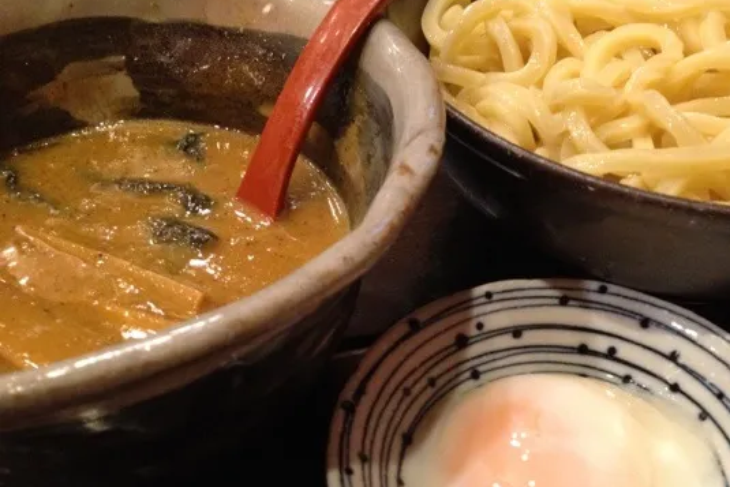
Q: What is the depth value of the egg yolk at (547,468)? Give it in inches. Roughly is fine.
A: That's 11 in.
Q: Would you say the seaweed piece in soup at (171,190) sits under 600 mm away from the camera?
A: yes
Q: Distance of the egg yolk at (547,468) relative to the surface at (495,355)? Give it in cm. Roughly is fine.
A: ~3 cm
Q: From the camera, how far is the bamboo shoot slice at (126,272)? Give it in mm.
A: Its depth is about 294 mm.
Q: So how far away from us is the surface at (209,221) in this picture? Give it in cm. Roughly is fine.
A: Close to 32 cm.
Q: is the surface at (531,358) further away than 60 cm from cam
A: no
